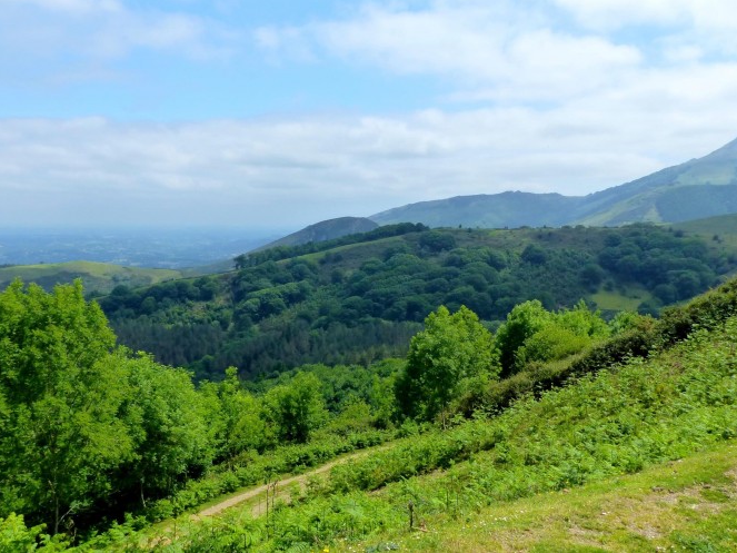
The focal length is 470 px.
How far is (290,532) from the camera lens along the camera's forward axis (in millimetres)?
12288

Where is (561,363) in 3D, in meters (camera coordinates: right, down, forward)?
(12.50, 5.63, 31.14)

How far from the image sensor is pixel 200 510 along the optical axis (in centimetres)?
3016

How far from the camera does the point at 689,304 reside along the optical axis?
30.0 meters

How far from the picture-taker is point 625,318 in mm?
63631

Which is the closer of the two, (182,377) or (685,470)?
(685,470)

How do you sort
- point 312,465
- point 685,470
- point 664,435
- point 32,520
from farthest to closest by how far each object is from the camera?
point 312,465
point 32,520
point 664,435
point 685,470

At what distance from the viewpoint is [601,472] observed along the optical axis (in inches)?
540

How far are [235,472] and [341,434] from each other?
1355 centimetres

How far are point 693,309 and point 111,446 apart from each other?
32479 millimetres

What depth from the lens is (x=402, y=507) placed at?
1465 cm

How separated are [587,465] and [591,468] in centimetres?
16

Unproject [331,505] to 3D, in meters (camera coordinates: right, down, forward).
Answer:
(-1.18, 7.33, 15.14)

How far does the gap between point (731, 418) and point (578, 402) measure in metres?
7.87

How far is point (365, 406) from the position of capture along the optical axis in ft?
235

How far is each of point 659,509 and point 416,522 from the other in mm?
5415

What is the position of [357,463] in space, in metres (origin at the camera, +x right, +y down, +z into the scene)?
(-0.63, 10.23, 25.94)

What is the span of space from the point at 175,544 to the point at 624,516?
399 inches

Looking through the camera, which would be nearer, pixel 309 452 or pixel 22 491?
pixel 22 491

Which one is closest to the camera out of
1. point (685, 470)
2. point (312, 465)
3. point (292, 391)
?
point (685, 470)

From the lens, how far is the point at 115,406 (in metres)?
22.6

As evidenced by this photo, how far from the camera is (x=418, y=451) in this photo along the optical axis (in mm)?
24570

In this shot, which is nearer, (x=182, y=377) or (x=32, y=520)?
(x=32, y=520)
